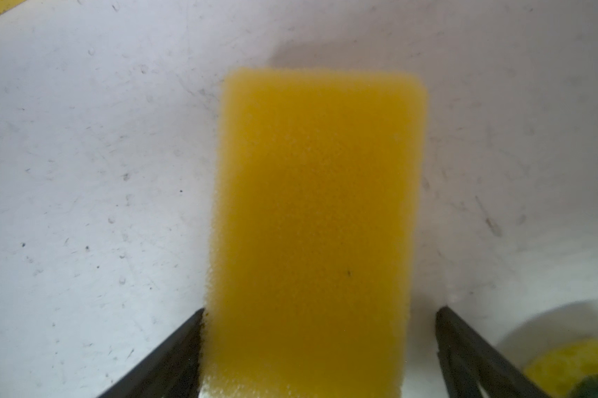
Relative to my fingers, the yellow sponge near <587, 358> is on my right.
